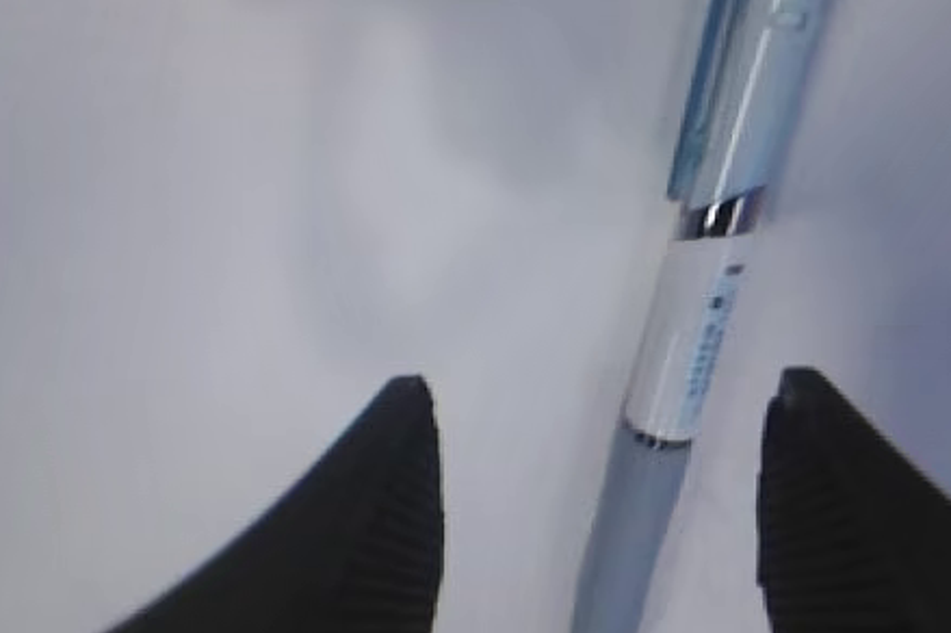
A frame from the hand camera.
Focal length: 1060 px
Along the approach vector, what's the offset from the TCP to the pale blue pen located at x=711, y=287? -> Approx. 3.9 cm
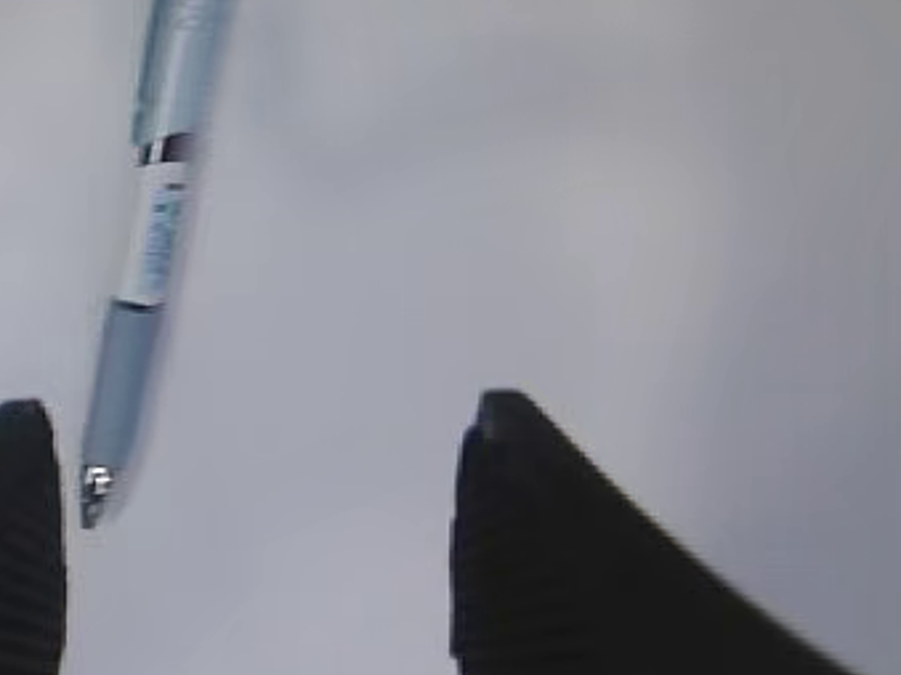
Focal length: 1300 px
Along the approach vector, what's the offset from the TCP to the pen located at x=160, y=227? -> Approx. 16.3 cm
